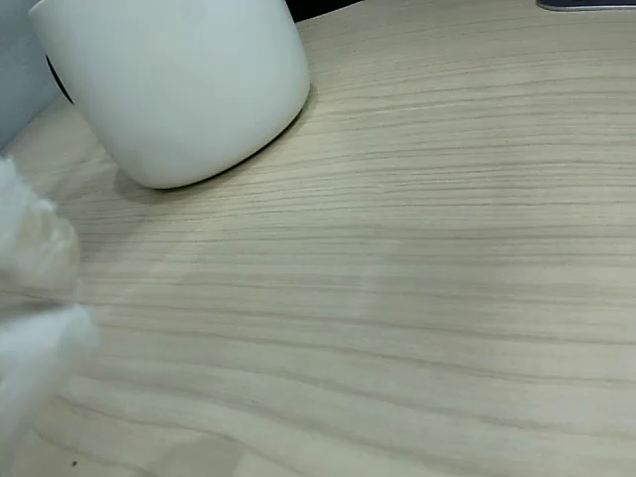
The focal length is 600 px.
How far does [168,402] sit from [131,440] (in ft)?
0.04

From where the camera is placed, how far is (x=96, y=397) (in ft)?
0.42

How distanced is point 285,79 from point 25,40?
1.365ft

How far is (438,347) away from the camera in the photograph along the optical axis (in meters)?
0.10

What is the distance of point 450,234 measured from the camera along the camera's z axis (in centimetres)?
12.5

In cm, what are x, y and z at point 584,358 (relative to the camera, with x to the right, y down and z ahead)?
(4.0, 1.7, 8.9)

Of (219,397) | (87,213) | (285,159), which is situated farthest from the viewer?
(87,213)

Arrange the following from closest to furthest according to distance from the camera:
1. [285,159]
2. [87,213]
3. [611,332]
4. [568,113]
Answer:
[611,332] → [568,113] → [285,159] → [87,213]

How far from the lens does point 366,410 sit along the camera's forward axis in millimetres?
99

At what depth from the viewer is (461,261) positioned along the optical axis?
0.385ft

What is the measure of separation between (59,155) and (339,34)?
18.5 centimetres

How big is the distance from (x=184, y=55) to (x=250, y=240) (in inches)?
2.24

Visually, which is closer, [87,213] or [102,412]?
[102,412]

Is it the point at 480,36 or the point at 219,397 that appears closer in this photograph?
the point at 219,397

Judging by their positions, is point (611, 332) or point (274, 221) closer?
point (611, 332)

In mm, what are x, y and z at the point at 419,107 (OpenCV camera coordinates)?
(22, -44, 173)

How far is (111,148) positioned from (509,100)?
0.13 m

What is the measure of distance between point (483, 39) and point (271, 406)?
15.2cm

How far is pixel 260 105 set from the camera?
0.18 meters

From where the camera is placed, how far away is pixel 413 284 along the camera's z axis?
0.12m

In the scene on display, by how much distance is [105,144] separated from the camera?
183 millimetres

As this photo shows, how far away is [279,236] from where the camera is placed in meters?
0.15

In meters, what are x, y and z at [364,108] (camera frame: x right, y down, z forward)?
(0.006, -0.046, 0.186)
